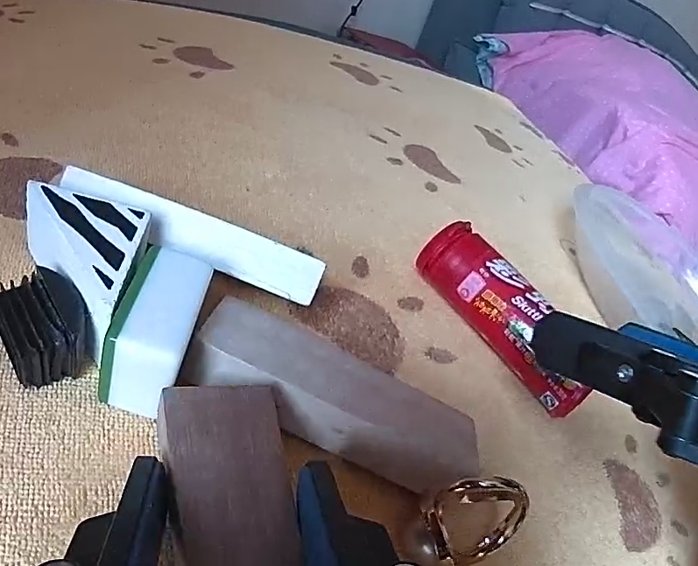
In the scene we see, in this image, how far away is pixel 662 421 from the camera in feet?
0.372

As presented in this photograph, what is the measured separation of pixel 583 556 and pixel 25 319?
7.60 inches

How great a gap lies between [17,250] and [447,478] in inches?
6.00

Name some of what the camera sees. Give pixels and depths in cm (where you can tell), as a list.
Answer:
- long white block (219, 240): 16.0 cm
- dark brown wooden block (232, 528): 10.2 cm
- zebra-striped white wedge (88, 240): 13.1 cm
- gold heart-shaped ring (477, 520)
- beige block (341, 397): 14.3 cm

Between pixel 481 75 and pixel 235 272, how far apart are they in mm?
1650

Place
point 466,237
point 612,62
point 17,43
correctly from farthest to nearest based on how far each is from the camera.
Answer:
point 612,62, point 17,43, point 466,237

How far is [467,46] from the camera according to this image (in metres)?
1.631

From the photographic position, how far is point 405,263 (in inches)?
9.39

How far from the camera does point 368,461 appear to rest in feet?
0.470

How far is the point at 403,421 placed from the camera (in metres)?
0.146

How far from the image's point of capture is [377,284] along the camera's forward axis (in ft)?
0.716

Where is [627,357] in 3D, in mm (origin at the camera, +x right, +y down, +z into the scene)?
(81, 19, 140)

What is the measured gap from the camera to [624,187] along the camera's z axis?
3.872ft

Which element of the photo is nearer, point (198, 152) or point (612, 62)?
point (198, 152)

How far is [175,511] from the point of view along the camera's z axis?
0.102m

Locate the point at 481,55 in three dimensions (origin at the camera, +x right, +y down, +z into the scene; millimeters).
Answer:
(448, -720, 1590)

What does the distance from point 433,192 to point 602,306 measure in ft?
0.390

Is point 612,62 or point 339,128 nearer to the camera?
point 339,128
